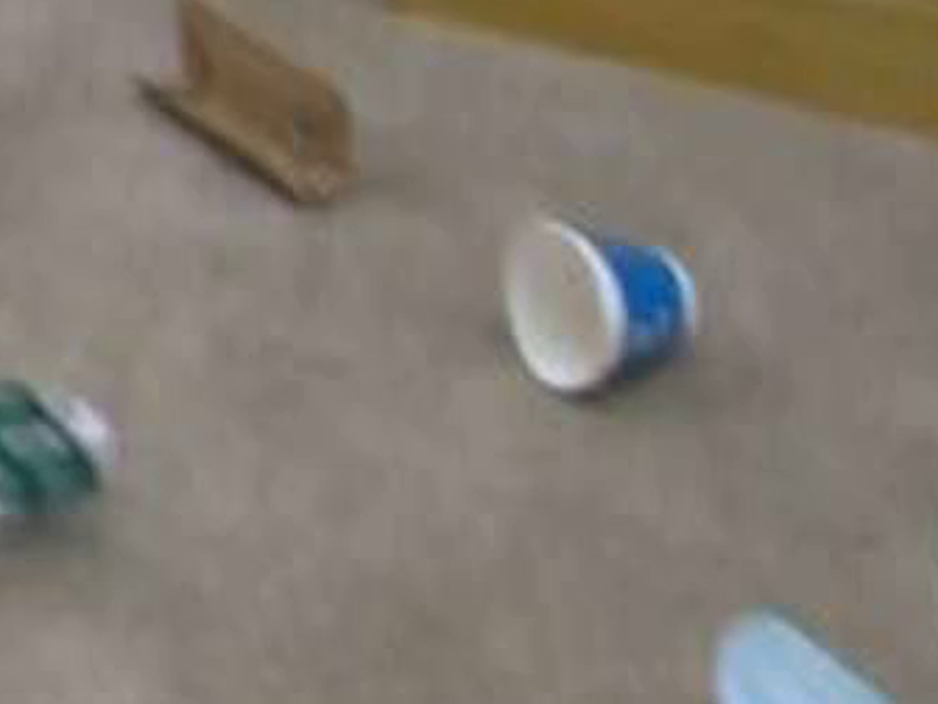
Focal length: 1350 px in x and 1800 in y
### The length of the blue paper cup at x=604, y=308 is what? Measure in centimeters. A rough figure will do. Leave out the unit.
12

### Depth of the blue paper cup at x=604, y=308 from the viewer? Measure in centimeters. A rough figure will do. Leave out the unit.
86

